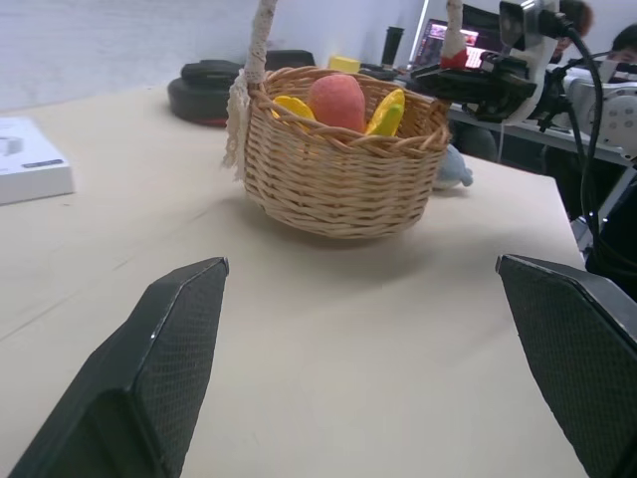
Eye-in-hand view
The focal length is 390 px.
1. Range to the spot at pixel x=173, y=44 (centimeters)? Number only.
76.3
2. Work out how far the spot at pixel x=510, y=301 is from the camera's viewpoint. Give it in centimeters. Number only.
9.5
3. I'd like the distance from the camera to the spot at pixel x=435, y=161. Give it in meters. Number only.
0.327
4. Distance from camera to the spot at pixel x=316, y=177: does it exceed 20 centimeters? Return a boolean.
true
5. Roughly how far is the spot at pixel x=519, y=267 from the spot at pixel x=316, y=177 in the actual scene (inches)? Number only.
9.1
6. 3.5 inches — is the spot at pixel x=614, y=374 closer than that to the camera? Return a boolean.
true
